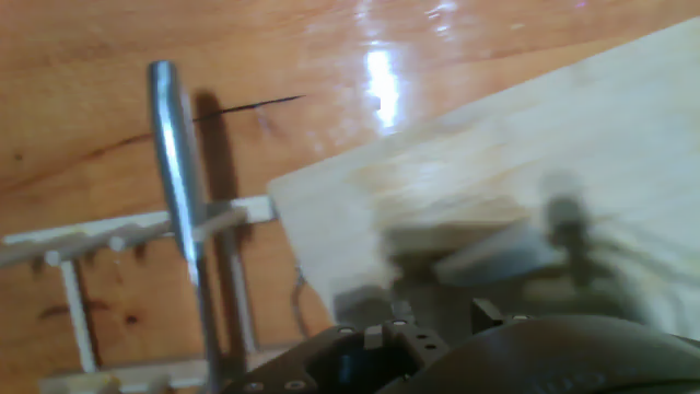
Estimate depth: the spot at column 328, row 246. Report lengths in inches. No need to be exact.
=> I'd say 14 in.
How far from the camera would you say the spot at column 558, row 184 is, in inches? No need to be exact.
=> Estimated at 13 in.
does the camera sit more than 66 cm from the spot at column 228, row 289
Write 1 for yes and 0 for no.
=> 0
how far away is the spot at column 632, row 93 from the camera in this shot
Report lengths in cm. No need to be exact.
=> It's roughly 33 cm from the lens.
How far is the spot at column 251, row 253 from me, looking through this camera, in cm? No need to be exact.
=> The spot at column 251, row 253 sits about 37 cm away.
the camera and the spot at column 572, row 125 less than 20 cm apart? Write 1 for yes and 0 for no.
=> 0
